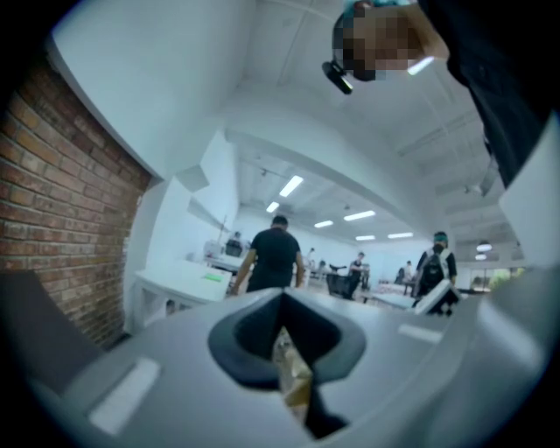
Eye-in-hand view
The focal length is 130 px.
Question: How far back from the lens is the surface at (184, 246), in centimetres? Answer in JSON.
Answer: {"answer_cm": 160.6}

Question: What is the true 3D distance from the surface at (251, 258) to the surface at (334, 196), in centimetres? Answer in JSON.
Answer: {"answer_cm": 335.9}

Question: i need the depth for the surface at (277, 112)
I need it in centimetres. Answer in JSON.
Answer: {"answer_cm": 120.4}

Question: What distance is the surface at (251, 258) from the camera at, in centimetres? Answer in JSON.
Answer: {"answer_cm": 114.1}

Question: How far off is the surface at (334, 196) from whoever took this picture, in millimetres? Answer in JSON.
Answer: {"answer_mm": 3703}

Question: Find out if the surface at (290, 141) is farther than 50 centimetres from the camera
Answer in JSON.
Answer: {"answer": true}

